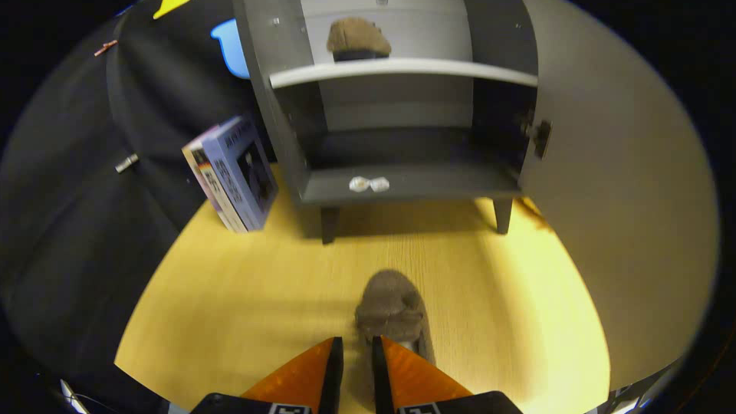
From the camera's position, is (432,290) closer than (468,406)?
No

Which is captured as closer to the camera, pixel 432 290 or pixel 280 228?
pixel 432 290

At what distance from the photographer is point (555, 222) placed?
0.821 feet

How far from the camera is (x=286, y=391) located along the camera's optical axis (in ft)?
0.231

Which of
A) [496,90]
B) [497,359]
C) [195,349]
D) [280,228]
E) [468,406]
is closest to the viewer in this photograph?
[468,406]

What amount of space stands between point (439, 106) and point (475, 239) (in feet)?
1.156

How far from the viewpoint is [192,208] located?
746 millimetres

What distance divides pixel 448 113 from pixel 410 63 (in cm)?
32.6

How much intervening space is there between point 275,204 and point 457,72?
1.555 ft

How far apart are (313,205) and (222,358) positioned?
30.9 cm

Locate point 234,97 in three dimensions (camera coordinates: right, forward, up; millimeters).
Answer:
(-355, 562, 361)

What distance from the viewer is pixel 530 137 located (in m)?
0.278

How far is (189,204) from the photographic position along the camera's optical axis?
28.86 inches

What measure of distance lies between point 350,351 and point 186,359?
0.954 feet

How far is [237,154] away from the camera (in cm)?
41.3

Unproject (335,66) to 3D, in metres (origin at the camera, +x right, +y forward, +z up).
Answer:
(-0.034, 0.245, 0.188)

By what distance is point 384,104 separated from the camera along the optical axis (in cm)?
52.9

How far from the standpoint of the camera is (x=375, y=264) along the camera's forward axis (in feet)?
1.259

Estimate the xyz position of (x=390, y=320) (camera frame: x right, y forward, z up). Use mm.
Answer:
(29, 273, -155)

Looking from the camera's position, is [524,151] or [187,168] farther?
[187,168]

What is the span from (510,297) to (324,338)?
27.5cm

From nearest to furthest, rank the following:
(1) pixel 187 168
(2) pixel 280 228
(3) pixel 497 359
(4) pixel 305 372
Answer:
(4) pixel 305 372 → (3) pixel 497 359 → (2) pixel 280 228 → (1) pixel 187 168

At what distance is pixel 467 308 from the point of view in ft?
0.981
